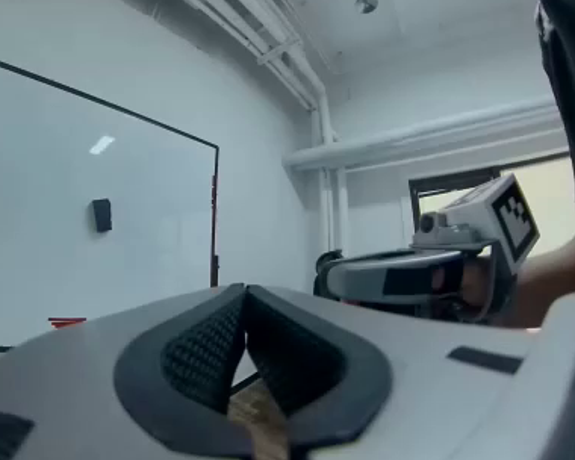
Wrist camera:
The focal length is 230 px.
The estimated distance from the small black eraser at x=103, y=217 to the spot at x=80, y=329 is 80 cm.
The estimated distance from the spot at x=251, y=147 to the spot at x=37, y=91 is 167 cm.
The estimated distance from the spot at x=379, y=88 to the spot at x=401, y=202 is 129 cm.
The estimated distance from the spot at x=102, y=218 to the spot at x=425, y=58 is 325 cm.
The small black eraser at x=103, y=217 sits 64 cm from the camera.
The distance from the camera to the spot at x=80, y=329 is 6 cm.
Comparing the spot at x=379, y=88 and the spot at x=251, y=147, the more distant object is the spot at x=379, y=88.
From the lens, the spot at x=102, y=218 is about 64 cm away.
